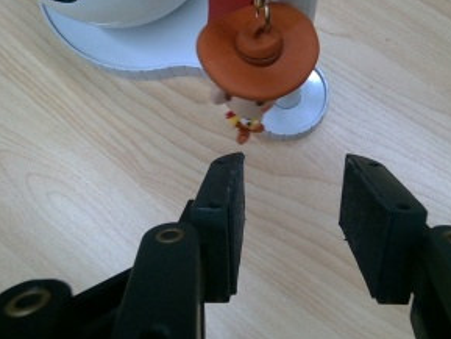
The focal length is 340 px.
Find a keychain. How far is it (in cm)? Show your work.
Pixel: (258, 44)
Edge pixels: (212, 19), (286, 93)
Span in pixels = √((286 − 212)² + (93 − 19)²) = 105 px
Real span ≈ 3.5 cm
Distance = focal length × real span ÷ span in pixels = 340 × 3.5 ÷ 105 = 11.3 cm
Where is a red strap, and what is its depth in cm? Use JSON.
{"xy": [228, 2], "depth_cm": 11.5}
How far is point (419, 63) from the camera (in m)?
0.25
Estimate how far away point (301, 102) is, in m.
0.23
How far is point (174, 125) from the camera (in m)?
0.25
